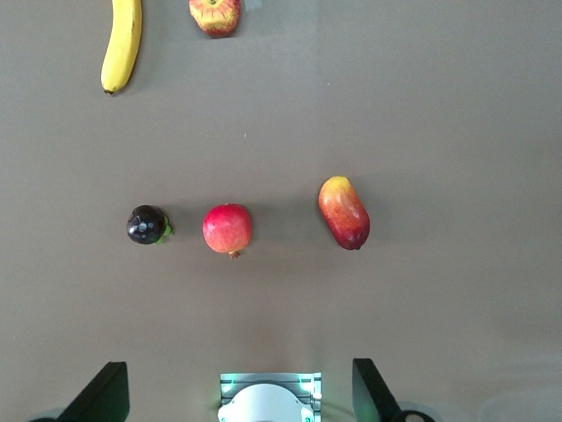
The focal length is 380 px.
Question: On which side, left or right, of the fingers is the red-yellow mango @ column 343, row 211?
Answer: right

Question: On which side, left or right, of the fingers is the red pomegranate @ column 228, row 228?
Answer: left

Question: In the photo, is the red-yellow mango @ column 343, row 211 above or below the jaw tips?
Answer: Above

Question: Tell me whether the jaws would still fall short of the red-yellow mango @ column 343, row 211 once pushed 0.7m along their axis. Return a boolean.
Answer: False

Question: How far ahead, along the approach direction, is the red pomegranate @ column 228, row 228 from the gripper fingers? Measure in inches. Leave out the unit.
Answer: 16.4

